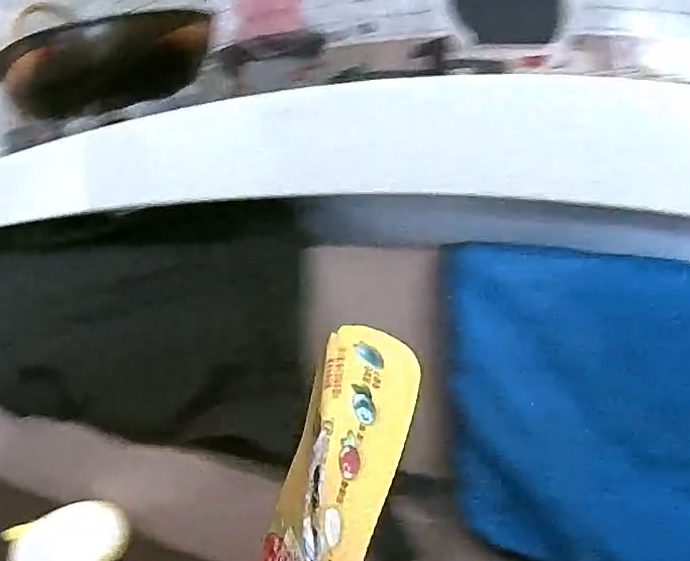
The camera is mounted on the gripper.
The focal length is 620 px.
[request] which one closer to camera, the surface at (567, 357) or the surface at (172, 73)?
[reply] surface at (567, 357)
[request] If I'm looking through this camera, how far away is the surface at (241, 177) (meters)? Leave out the unit.
[reply] 0.313
[request] depth check: the surface at (196, 523) vs the surface at (85, 27), which is farther
[reply] surface at (85, 27)
[request] which one is more distant the surface at (606, 382) or the surface at (187, 364)
[reply] surface at (187, 364)
